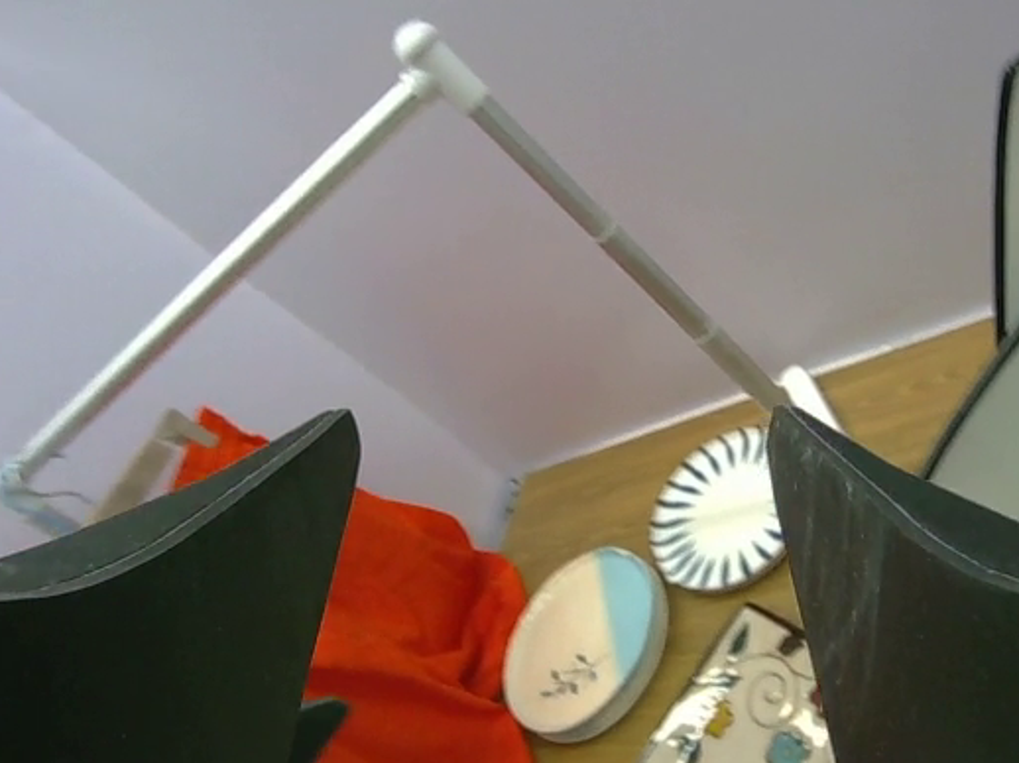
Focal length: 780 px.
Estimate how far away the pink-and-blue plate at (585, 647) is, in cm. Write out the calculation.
Physical size ≈ 20.7 cm
Edges: (541, 736), (633, 553)
Size in the image = sqrt((633 - 541)^2 + (736 - 553)^2) = 205 px
Depth = focal length * physical size / size in the image = 780 * 20.7 / 205 = 78.8 cm
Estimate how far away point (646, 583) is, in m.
0.824
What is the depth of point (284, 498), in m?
0.116
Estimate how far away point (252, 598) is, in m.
0.105
